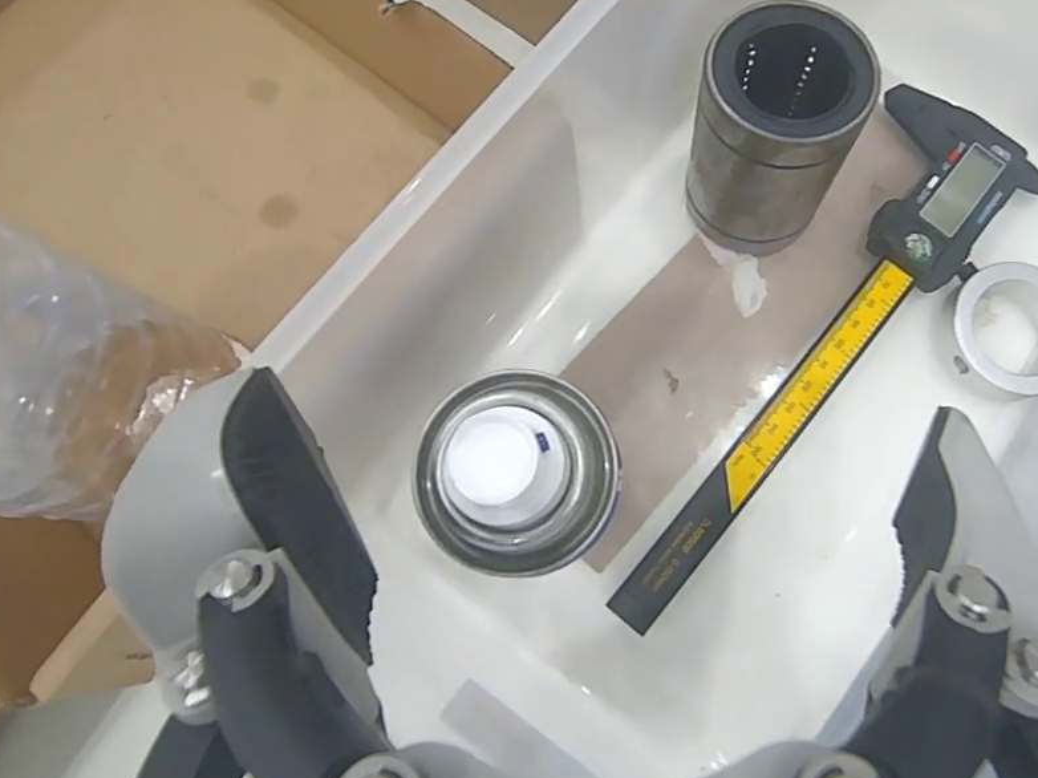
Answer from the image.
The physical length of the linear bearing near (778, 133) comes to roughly 8.3 centimetres.
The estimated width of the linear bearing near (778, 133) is 4.7 centimetres.
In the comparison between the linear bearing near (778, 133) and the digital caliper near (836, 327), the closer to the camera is the linear bearing.
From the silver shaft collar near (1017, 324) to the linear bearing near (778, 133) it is 13.1 centimetres.
